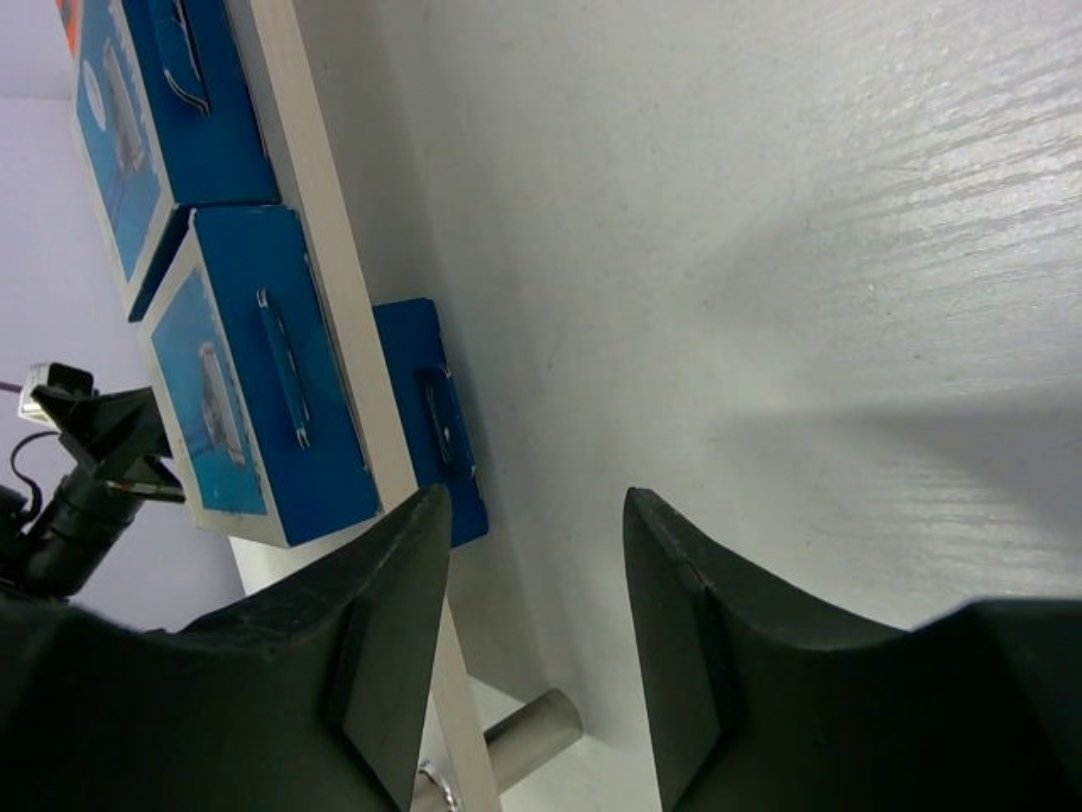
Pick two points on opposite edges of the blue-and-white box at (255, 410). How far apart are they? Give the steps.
True size ≈ 11.2 cm
Edges: (199, 209), (293, 543)
Apparent size = √((293 − 199)² + (543 − 209)²) = 347 px
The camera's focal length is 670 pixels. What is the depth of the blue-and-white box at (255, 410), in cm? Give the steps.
Distance = focal length × true size ÷ apparent size = 670 × 11.2 ÷ 347 = 21.6 cm
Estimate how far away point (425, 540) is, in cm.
11.7
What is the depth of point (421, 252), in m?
0.293
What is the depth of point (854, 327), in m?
0.151
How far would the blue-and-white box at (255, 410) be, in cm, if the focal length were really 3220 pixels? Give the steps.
Distance = focal length × true size ÷ apparent size = 3220 × 11.2 ÷ 347 = 103.9 cm
